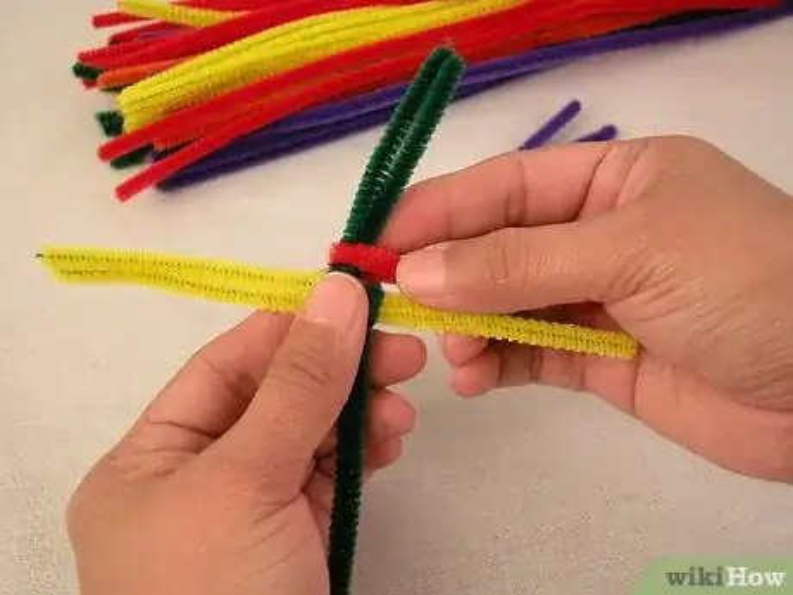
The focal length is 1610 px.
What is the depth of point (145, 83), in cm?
47.9
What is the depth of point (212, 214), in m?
0.48
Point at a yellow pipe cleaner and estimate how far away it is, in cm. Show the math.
Position in the image: (297, 294)
Opposite edges: (43, 252), (633, 345)
Apparent size = √((633 - 43)² + (345 - 252)²) = 597 px
Actual size ≈ 14.5 cm
Depth = focal length · actual size / apparent size = 1610 · 14.5 / 597 = 39.1 cm
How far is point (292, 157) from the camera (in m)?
0.49
